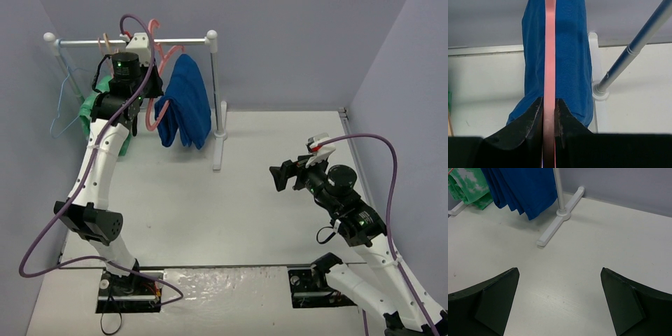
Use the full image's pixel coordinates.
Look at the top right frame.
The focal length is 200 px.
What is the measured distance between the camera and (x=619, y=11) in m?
0.54

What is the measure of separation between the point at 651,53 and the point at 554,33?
592mm

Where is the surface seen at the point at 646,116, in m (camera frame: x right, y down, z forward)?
(0.242, 0.091, 0.570)

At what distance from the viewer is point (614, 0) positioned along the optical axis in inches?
19.35

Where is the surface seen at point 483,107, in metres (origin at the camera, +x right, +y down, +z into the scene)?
(-0.200, 0.063, 0.531)

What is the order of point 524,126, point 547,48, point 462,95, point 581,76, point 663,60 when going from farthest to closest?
point 663,60
point 462,95
point 581,76
point 547,48
point 524,126

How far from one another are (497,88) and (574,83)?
381 millimetres

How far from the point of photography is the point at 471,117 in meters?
0.52

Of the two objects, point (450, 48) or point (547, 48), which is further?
point (450, 48)

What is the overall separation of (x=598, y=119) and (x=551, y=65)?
430mm

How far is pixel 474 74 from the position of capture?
560 millimetres

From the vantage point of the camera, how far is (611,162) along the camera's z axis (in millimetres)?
31

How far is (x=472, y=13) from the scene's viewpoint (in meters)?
0.47

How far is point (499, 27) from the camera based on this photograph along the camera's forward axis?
1.739ft

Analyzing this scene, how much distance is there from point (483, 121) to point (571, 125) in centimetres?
47.7

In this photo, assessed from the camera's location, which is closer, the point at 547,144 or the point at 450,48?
the point at 547,144

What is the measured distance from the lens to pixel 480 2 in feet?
1.45
